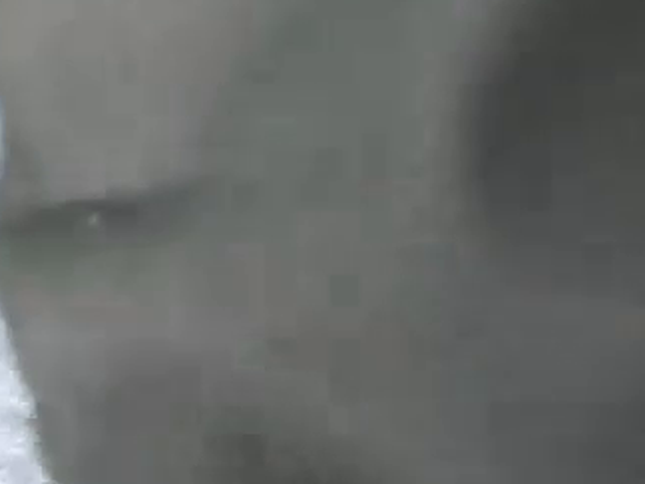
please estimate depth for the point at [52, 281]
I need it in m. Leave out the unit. 0.119
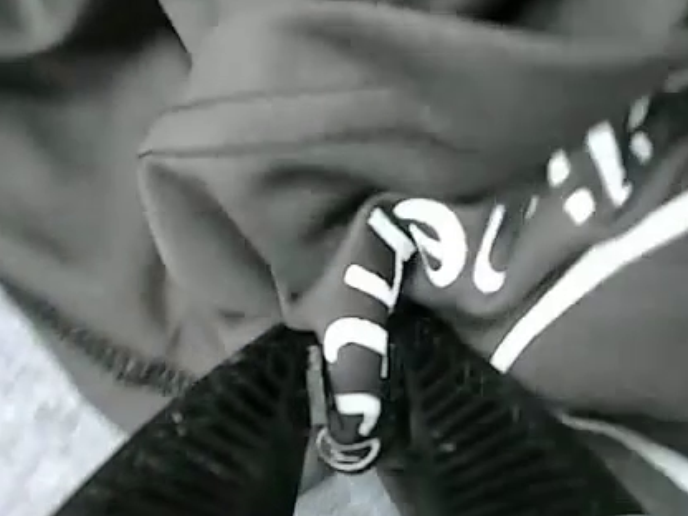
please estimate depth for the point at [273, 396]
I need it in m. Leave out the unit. 0.106
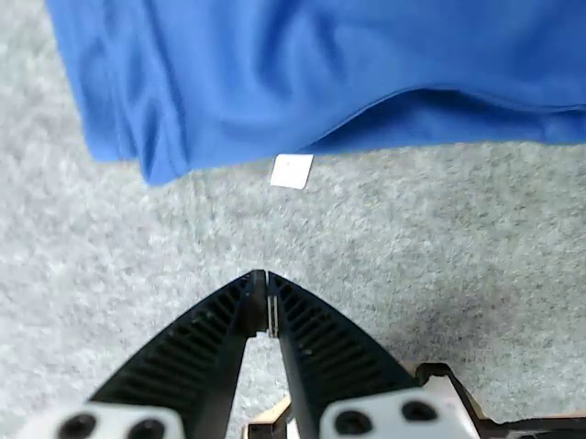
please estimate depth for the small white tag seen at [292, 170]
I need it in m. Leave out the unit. 0.173
